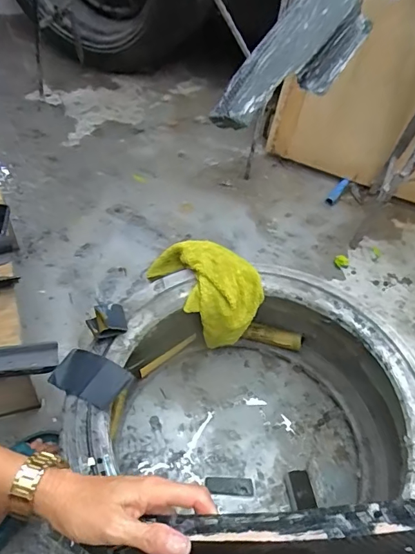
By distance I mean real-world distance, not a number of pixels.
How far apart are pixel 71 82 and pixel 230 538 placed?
5.103ft

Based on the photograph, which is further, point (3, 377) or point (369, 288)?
point (369, 288)

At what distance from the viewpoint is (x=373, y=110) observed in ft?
4.100

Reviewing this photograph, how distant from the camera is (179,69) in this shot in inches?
64.43

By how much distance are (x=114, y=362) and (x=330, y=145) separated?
0.964 metres

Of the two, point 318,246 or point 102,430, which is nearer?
point 102,430

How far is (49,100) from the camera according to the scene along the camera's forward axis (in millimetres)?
1413

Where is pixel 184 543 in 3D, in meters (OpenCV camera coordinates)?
(-0.017, 0.196, 0.315)

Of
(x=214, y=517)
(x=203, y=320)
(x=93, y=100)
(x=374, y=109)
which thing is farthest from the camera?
(x=93, y=100)

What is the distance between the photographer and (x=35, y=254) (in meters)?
1.064

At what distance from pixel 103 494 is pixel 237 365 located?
0.631 meters

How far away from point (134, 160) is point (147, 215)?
214 mm

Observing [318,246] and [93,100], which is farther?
[93,100]

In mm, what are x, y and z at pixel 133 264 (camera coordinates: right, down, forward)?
(-182, -24, 1101)

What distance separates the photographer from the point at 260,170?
4.426 ft

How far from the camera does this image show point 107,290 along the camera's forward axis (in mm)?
1037

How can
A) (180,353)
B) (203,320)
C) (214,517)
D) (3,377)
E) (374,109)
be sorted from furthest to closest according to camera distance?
(374,109) → (180,353) → (203,320) → (3,377) → (214,517)

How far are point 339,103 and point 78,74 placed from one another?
87.3 centimetres

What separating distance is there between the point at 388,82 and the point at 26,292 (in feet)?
3.346

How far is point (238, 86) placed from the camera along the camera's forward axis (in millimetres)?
656

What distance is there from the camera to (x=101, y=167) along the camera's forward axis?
1.257 metres

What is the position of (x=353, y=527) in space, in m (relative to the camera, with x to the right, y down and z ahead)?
(0.098, 0.169, 0.290)

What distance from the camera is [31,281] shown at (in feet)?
3.340
